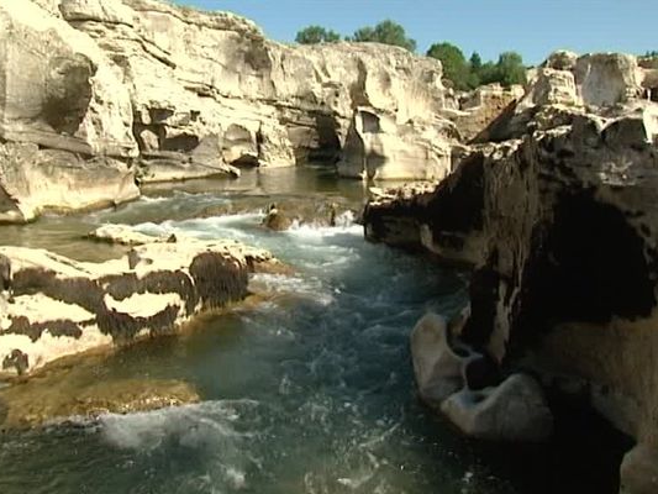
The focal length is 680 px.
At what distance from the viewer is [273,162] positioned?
37.4 meters

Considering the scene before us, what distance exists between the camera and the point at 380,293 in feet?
43.0

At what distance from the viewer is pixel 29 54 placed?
16.7 meters

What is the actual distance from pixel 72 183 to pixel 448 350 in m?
14.1

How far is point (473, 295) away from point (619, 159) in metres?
3.44

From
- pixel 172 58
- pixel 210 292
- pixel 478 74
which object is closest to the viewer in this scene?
pixel 210 292

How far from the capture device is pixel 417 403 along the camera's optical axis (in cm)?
827

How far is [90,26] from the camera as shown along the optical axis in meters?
26.7

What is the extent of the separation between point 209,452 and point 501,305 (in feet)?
13.4

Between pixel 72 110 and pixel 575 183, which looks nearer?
pixel 575 183

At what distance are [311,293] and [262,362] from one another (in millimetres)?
3337

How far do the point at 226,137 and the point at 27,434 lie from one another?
28.7 meters

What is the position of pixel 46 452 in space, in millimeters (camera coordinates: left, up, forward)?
(2841, -2067, 6927)

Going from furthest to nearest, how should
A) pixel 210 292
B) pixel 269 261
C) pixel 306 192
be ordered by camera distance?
pixel 306 192, pixel 269 261, pixel 210 292

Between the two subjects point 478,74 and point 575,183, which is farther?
point 478,74

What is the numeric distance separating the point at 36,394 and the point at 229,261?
14.3ft

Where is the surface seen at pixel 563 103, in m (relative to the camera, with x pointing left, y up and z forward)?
(-11.62, 7.12, 33.73)

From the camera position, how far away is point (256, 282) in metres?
13.1

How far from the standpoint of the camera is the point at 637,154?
636 centimetres

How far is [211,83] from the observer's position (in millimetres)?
36068

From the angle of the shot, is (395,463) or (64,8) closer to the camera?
(395,463)

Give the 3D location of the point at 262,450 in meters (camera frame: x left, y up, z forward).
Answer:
(0.69, -2.11, 7.14)

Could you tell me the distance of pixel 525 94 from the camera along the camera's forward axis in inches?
1457
